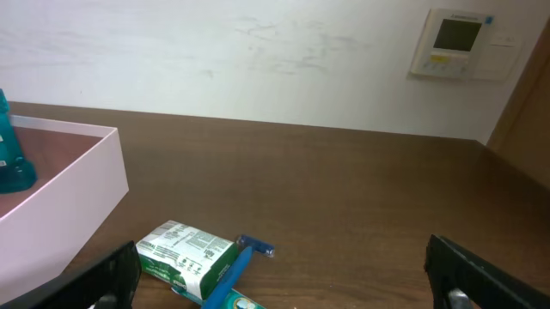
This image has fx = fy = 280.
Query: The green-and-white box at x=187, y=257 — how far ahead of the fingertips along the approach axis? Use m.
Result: 0.114 metres
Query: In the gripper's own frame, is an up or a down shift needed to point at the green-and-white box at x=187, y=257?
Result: down
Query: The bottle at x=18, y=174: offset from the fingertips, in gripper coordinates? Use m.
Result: 0.310 metres left, then 0.092 metres down, then 0.220 metres forward
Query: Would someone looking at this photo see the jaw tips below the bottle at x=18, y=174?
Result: yes
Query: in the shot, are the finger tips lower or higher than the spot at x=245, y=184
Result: lower
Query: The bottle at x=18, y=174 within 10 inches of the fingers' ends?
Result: no
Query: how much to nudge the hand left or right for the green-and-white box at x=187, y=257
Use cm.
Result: 7.6 centimetres left
